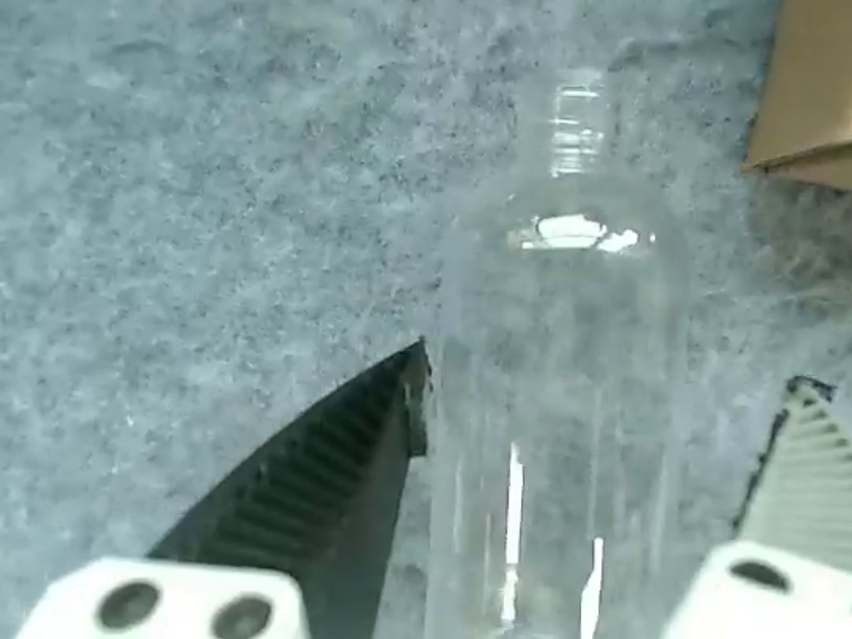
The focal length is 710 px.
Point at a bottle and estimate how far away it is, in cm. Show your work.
Position in the image: (564, 287)
Endpoints: (439, 350), (681, 366)
Apparent span = √((681 − 439)² + (366 − 350)²) = 243 px
True span ≈ 4.9 cm
Distance = focal length × true span ÷ apparent span = 710 × 4.9 ÷ 243 = 14.3 cm
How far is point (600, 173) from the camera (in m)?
0.141
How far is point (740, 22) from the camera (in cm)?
13.9
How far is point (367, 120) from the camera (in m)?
0.145
